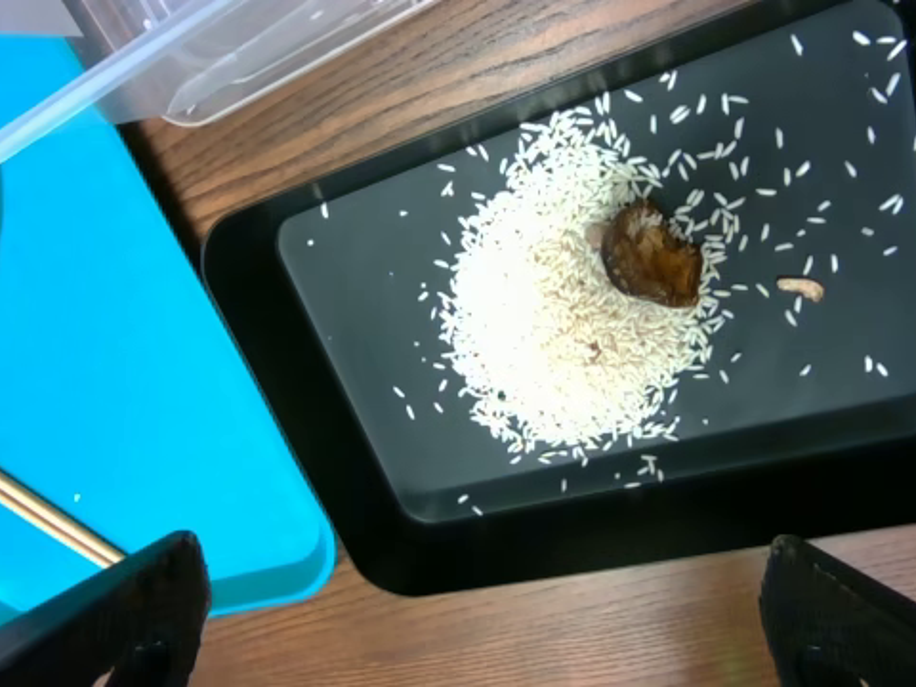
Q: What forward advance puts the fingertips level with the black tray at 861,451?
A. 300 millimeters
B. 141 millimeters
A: B
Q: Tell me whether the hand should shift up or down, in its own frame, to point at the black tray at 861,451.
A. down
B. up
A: A
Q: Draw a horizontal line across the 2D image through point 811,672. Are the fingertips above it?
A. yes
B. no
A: A
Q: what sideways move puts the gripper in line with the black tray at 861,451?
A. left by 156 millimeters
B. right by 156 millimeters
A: B
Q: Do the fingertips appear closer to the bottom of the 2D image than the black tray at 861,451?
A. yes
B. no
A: A
